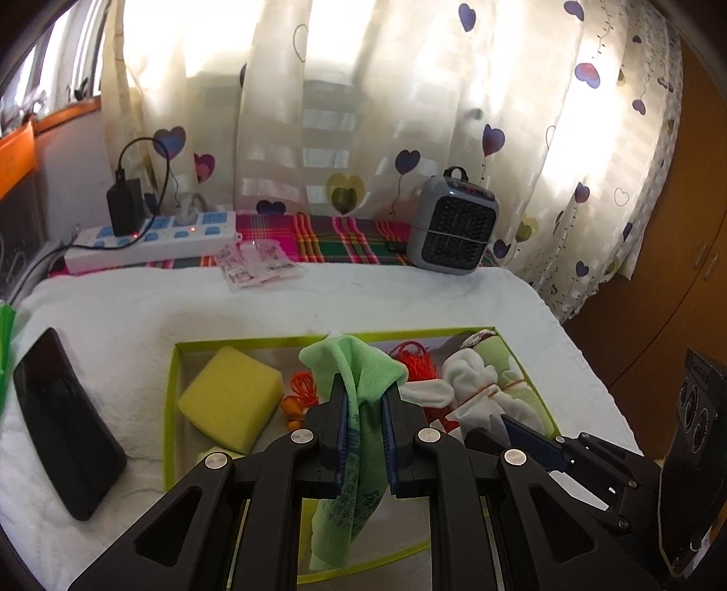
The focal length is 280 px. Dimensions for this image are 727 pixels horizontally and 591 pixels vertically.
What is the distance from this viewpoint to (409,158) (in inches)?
15.02

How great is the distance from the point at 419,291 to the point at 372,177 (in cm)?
20.2

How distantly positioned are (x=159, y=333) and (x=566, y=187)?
78.7cm

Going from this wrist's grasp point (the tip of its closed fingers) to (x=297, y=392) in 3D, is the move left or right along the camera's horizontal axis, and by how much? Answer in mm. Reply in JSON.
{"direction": "left", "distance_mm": 41}

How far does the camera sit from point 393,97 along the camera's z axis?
31.1cm

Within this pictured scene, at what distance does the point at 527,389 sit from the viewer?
0.624 ft

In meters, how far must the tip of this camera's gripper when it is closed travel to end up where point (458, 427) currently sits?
0.08

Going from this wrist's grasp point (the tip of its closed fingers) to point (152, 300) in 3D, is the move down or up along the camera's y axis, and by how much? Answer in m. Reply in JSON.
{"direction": "up", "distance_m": 0.042}

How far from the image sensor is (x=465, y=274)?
0.39m

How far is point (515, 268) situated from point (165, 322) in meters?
0.73

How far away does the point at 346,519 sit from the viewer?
0.276 feet

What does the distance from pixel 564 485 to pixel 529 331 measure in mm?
212

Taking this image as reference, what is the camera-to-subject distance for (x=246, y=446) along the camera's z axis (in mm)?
131

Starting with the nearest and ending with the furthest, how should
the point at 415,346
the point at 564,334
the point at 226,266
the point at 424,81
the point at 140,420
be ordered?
1. the point at 140,420
2. the point at 415,346
3. the point at 226,266
4. the point at 424,81
5. the point at 564,334

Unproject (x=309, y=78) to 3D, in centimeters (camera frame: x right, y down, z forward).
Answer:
(-7.1, -30.5, 27.5)

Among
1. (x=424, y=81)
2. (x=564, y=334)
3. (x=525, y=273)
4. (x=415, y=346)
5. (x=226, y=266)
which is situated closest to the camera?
(x=415, y=346)

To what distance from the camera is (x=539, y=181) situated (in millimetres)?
469

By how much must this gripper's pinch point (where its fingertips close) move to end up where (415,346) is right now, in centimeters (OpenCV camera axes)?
(4.5, -0.3, 10.0)

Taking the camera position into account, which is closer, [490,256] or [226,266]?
[226,266]

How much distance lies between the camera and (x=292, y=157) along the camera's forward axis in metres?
0.34

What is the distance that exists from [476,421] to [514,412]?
0.124ft

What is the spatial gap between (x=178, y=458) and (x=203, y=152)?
14.72 inches

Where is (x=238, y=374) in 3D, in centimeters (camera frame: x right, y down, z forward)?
(-7.6, 4.0, 15.7)

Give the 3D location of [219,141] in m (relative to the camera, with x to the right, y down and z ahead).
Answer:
(-0.196, -0.229, 0.296)

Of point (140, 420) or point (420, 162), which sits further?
point (420, 162)

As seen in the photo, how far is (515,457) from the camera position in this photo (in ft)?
0.21

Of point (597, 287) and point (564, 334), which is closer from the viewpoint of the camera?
point (564, 334)
